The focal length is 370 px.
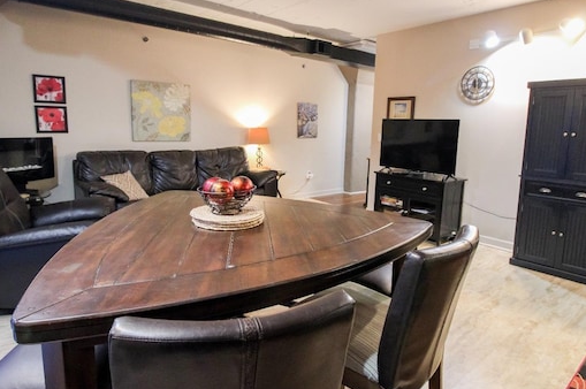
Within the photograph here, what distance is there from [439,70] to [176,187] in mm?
3611

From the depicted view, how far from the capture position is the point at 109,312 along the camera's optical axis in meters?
0.87

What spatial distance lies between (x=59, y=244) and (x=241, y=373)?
223 centimetres

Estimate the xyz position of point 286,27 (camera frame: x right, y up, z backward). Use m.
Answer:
(-0.09, 2.27, -4.94)

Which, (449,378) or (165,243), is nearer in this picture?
(165,243)

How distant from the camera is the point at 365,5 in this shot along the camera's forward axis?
391cm

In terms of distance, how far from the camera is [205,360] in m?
0.64

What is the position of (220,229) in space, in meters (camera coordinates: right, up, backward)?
(-0.31, -0.15, -1.57)

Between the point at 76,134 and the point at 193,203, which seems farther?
the point at 76,134

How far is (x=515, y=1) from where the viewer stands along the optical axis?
12.2 ft

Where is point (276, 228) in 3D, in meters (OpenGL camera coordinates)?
(-0.07, -0.15, -1.63)

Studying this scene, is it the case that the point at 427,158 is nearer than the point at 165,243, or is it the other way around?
the point at 165,243

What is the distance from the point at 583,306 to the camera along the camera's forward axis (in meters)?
2.86

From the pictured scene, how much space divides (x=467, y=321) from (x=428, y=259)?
6.30 ft

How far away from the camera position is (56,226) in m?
2.46

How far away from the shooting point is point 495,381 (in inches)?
79.1

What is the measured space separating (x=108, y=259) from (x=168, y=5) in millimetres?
3930

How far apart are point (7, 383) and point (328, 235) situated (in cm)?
115

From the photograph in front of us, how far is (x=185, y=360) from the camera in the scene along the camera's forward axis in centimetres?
65

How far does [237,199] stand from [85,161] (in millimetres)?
3295

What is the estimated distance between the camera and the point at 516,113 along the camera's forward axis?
3936 millimetres

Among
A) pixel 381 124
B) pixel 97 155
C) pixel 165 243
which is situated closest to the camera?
pixel 165 243

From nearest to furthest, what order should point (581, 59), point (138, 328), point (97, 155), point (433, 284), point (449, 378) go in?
point (138, 328), point (433, 284), point (449, 378), point (581, 59), point (97, 155)
